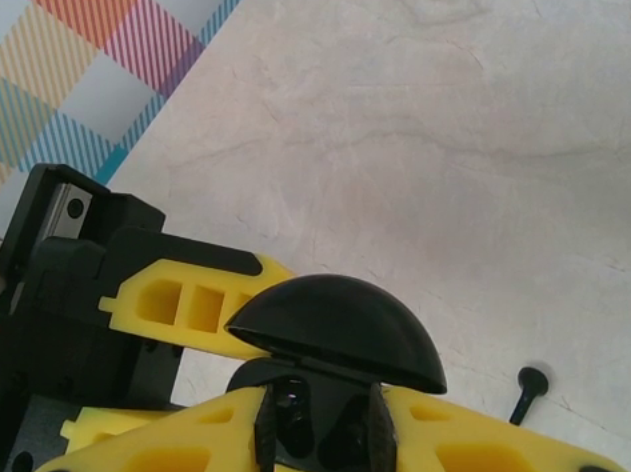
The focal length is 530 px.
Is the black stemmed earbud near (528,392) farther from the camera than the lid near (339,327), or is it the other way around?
The black stemmed earbud is deeper.
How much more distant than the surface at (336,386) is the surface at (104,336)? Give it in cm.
The surface at (104,336) sits 3.2 cm further back.
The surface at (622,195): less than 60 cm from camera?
yes
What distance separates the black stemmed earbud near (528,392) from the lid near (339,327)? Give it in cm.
Roughly 22.3 cm.
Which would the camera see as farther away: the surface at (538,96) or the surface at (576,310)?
The surface at (538,96) is farther.
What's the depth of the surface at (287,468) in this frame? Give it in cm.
11.5 cm from the camera.
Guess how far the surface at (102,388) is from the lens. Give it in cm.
Roughly 14.3 cm.
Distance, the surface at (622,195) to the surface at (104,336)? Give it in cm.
My estimate is 28.6 cm.
